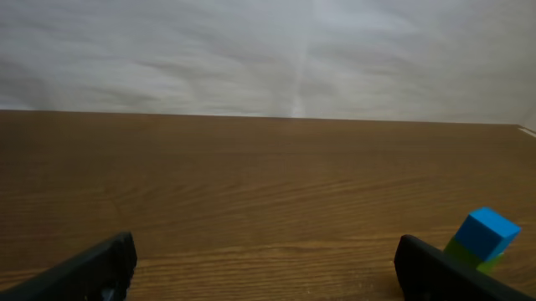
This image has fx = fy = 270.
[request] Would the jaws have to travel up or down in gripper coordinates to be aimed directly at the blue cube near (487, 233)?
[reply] down
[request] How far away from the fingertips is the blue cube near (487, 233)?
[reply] 23.3 cm
